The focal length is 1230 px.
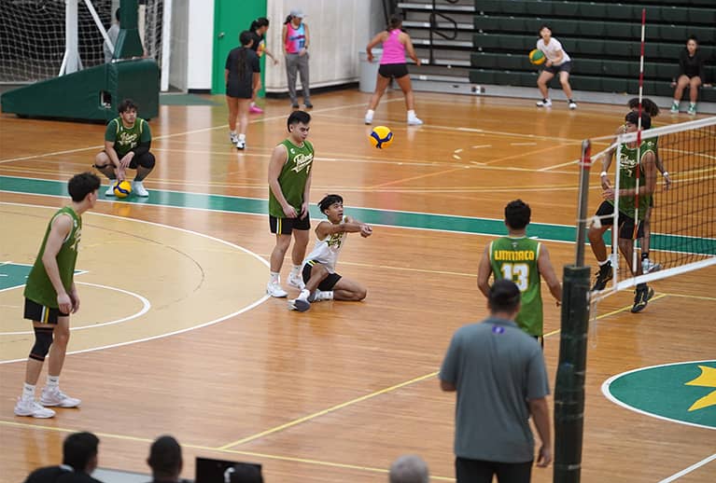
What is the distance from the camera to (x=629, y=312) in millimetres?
12686

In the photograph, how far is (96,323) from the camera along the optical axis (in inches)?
456

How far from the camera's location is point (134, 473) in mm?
7805

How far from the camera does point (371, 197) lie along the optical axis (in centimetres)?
1809

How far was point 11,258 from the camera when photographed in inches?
540

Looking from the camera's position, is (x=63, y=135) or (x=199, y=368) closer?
(x=199, y=368)

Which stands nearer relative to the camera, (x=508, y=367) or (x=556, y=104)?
(x=508, y=367)

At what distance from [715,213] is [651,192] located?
6.32 metres

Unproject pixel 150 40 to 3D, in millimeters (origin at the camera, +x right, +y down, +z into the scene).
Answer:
(-4837, -4695, 28642)

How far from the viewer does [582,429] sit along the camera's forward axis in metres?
6.97

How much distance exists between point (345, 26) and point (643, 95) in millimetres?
8044

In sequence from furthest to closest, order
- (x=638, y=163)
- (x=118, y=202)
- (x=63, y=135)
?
1. (x=63, y=135)
2. (x=118, y=202)
3. (x=638, y=163)

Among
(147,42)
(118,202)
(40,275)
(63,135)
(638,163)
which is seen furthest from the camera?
(147,42)

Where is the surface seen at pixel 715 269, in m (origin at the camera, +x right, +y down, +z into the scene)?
(4.33, 0.33, 14.87)

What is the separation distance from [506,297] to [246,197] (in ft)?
39.3

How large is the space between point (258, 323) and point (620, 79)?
2180 cm

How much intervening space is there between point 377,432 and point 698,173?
13.4m

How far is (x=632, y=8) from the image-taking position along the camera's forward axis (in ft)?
104

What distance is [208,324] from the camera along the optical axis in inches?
461

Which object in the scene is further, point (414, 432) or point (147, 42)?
point (147, 42)

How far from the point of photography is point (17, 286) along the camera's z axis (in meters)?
12.6

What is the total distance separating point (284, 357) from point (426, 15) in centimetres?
2486

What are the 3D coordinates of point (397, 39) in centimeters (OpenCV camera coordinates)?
(83, -426, 2586)
